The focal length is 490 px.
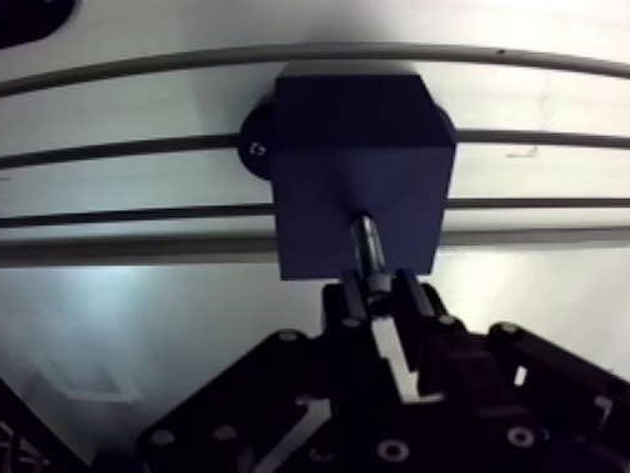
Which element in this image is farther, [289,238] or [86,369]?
[86,369]

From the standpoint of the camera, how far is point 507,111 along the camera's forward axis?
24.9 cm

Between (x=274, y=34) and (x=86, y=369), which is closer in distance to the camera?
(x=274, y=34)

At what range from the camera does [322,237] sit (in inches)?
8.40

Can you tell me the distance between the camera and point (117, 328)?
0.355 metres

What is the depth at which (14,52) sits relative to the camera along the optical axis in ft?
0.686

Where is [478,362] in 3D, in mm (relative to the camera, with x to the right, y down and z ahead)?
(40, 30, 110)

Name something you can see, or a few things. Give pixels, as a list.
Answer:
- small screw (255, 149)

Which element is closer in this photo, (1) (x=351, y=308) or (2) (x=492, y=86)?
(1) (x=351, y=308)

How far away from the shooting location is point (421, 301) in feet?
0.499

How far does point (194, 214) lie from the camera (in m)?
0.296

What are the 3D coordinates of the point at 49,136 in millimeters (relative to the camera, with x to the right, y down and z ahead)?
(-154, -59, 247)

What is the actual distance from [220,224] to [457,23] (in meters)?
0.184

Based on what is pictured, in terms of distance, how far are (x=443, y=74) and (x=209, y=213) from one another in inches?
6.38

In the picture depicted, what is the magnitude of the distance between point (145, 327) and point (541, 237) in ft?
0.992

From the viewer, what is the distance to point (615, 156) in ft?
0.884

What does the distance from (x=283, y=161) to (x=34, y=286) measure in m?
0.248

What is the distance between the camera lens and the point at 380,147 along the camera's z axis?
18.5 centimetres
